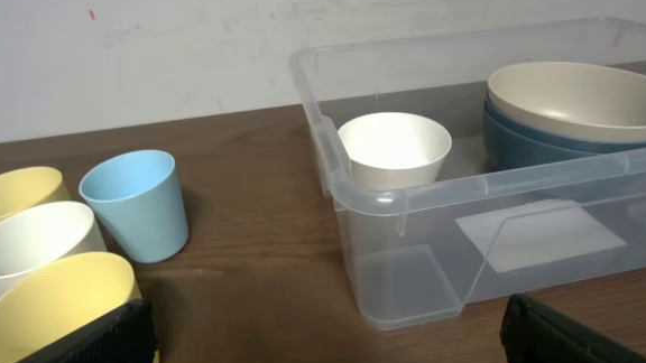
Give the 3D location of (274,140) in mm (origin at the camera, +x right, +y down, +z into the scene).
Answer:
(-69, -57, 514)

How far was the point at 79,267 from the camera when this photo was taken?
0.23 m

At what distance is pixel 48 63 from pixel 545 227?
63.4 centimetres

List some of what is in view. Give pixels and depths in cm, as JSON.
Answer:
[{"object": "container", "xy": [408, 197], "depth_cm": 18.1}]

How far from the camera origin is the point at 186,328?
0.28m

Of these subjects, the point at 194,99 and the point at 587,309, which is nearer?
the point at 587,309

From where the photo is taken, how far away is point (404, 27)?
1.863 ft

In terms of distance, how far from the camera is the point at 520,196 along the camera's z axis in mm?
197

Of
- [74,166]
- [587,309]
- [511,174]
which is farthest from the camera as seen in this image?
[74,166]

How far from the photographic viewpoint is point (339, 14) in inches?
21.34

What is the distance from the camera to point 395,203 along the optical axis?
180mm

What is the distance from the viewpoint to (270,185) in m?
0.43

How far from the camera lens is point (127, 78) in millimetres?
543

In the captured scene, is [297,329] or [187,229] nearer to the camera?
[297,329]

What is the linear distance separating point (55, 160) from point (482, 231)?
0.56m

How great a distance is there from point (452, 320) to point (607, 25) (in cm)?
39.2

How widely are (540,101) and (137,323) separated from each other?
1.539 feet

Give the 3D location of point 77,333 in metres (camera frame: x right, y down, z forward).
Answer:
(-0.049, 0.030, 0.071)
